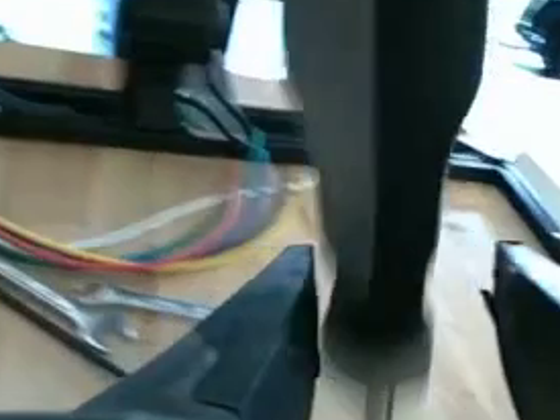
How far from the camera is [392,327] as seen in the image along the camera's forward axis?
10.8 cm

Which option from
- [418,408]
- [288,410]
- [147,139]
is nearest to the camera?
[288,410]

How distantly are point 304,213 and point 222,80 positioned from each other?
165 millimetres

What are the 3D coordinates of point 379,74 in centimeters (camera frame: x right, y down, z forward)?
(1.3, -1.8, 8.6)

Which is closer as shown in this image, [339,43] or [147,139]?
[339,43]

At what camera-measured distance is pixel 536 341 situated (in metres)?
0.083

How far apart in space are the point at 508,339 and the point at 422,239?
0.019m

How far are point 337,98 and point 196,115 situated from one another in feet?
1.719

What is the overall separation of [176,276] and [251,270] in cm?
5.7

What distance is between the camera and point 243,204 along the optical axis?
1.832ft

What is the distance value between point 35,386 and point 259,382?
349 mm

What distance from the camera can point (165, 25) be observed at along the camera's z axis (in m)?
0.526

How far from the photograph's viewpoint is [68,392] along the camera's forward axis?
38.3 centimetres

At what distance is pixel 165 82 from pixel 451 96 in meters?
0.512

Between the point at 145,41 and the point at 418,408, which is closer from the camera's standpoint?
the point at 418,408

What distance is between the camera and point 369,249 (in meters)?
0.101

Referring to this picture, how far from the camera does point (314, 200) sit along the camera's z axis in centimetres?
59.2

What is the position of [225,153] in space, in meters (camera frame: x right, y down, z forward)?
(-0.048, -0.052, 0.611)

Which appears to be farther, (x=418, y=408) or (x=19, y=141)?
(x=19, y=141)

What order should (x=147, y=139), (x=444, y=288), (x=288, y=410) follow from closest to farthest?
(x=288, y=410) < (x=444, y=288) < (x=147, y=139)

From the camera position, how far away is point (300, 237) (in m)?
0.543

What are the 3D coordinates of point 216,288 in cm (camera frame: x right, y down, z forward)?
(-4.2, 5.4, 47.4)

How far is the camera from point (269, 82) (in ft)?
2.514
